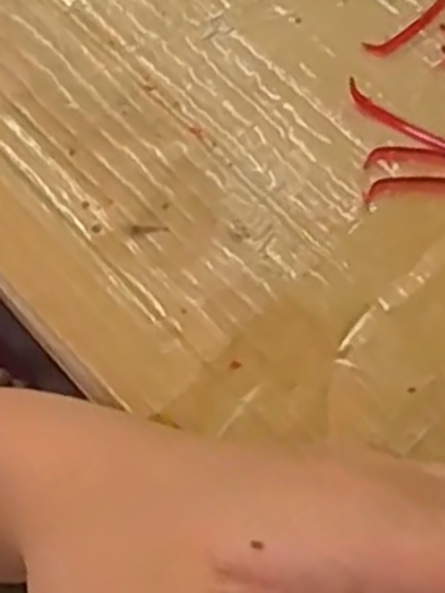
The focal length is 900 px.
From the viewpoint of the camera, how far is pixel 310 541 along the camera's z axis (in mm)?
162

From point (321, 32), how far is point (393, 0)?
2.6 cm

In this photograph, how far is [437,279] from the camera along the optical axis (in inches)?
9.95

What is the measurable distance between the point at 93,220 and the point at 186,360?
0.051m

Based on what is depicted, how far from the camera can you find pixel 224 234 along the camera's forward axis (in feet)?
0.852

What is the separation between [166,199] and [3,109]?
58 mm

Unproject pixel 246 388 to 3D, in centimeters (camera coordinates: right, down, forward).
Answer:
(0.7, 2.5, 24.6)

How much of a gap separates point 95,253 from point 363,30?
10.8cm

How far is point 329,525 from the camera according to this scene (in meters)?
0.163

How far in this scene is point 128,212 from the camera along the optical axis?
266 millimetres

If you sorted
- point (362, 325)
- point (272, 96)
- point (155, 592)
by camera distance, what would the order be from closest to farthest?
point (155, 592)
point (362, 325)
point (272, 96)

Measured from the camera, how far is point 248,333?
0.819 ft

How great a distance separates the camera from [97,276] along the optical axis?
0.259 meters

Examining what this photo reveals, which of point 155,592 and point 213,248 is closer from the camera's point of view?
point 155,592

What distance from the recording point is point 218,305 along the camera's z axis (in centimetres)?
25.5

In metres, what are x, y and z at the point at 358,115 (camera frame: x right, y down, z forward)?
(0.041, -0.054, 0.267)

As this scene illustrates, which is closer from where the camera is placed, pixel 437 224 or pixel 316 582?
pixel 316 582

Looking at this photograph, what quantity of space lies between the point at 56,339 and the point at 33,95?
7.7 cm

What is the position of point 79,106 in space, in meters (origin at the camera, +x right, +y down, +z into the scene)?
(-0.043, -0.058, 0.275)

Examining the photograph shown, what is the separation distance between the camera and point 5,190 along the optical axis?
0.885 ft

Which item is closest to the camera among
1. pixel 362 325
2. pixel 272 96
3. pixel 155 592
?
pixel 155 592

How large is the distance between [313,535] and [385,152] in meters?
0.136

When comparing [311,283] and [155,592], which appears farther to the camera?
[311,283]
